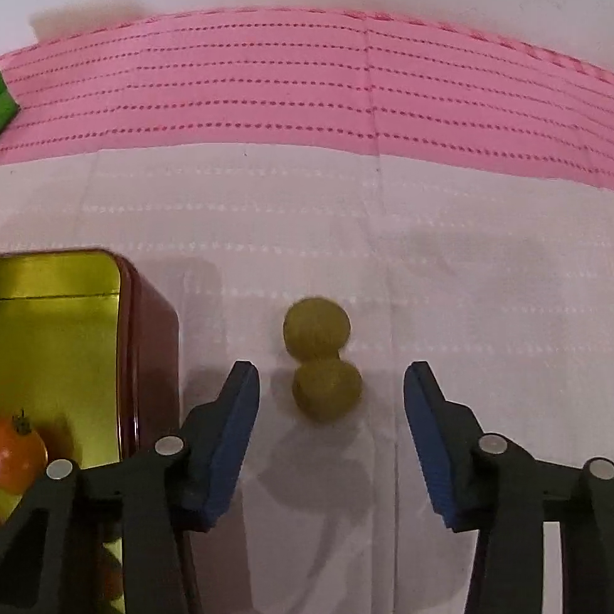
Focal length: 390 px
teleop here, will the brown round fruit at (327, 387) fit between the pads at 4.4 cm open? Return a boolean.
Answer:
true
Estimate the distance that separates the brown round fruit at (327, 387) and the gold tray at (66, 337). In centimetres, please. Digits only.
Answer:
11.7
